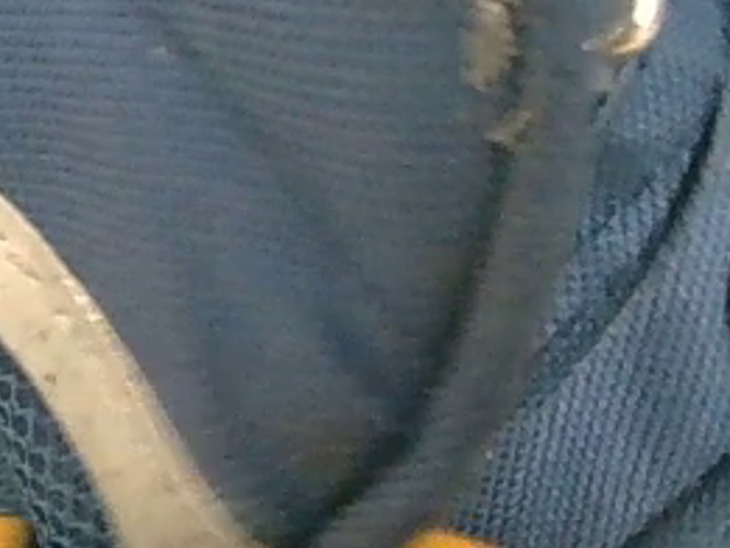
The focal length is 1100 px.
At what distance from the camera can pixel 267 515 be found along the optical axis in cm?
8.2

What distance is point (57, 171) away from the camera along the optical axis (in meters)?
0.07

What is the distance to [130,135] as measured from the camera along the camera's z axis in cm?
7.4

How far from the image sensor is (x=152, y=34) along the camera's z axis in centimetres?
7.4

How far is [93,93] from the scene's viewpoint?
0.07 m

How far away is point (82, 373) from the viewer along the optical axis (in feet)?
0.25

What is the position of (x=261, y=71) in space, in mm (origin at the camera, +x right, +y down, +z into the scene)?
(-7, -14, 75)

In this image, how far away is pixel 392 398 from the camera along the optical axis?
3.23 inches

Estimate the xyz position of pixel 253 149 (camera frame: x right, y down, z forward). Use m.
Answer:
(-0.008, -0.009, 0.077)

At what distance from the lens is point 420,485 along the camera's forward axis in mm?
81

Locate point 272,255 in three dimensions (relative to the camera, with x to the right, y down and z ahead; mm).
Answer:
(-7, -1, 79)

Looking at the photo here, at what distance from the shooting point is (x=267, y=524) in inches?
3.23

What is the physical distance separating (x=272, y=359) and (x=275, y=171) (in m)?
0.01
